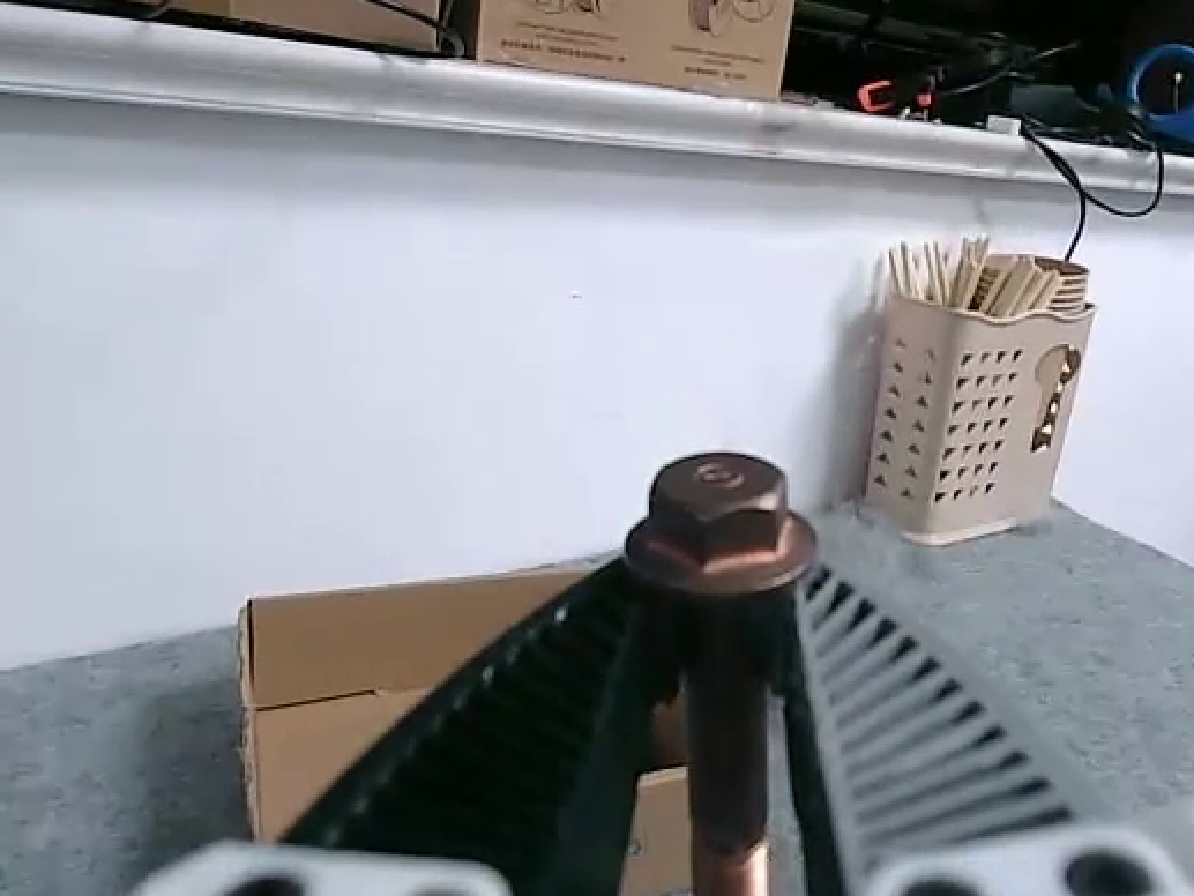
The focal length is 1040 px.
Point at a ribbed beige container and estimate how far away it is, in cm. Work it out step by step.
Location: (978, 389)
Opposite edges: (876, 410), (1062, 430)
Span in the image = sqrt((1062 - 876)^2 + (430 - 410)^2) = 187 px
Real span ≈ 12.1 cm
Distance = focal length * real span / span in the image = 1040 * 12.1 / 187 = 67.3 cm
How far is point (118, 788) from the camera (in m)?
0.37
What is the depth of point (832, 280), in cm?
63.1
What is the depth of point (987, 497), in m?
0.67
